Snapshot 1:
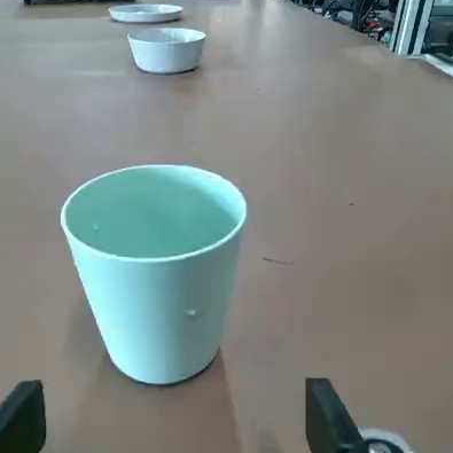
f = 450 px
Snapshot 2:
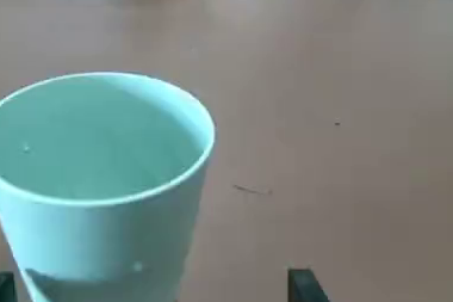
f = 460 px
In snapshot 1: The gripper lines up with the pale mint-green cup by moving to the left.
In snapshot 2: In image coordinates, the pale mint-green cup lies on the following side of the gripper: left.
